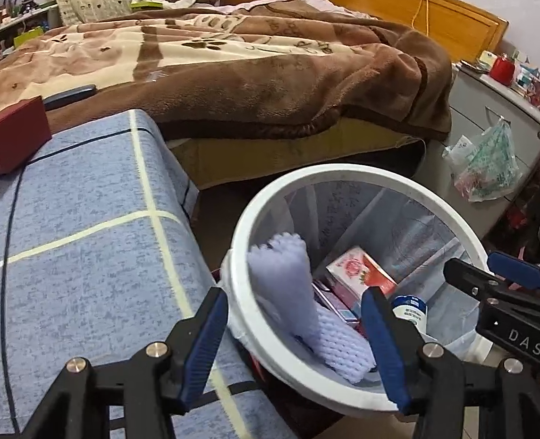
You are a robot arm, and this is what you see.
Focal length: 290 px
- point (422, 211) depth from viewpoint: 29 cm
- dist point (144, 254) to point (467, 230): 30 cm
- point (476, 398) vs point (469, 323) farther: Point (469, 323)
